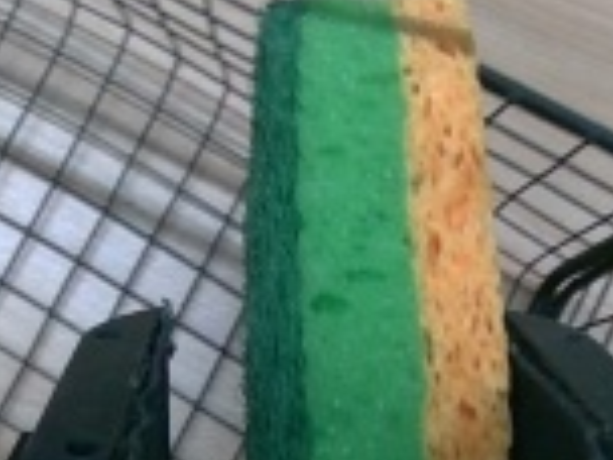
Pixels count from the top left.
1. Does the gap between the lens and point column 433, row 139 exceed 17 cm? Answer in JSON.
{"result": false}
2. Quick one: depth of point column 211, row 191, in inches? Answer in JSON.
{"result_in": 7.8}
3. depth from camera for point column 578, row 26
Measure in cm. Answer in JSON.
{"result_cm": 21.6}
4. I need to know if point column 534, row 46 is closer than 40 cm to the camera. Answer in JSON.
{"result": true}
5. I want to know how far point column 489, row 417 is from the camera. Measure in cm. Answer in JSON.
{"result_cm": 8.3}
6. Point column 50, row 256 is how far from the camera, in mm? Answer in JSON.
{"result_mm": 191}
